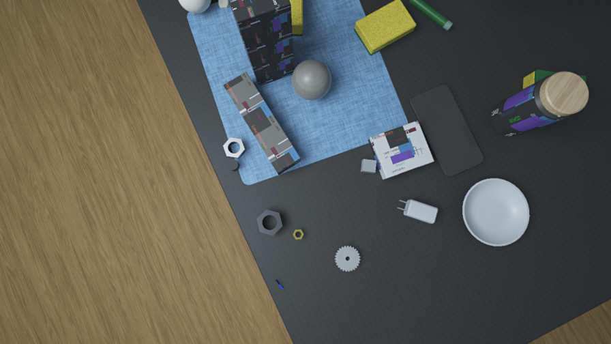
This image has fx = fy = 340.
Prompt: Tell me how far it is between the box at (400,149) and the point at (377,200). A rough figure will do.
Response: 0.09 m

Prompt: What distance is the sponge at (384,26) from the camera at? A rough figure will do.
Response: 0.59 m

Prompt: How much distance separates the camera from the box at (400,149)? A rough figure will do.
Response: 0.57 m

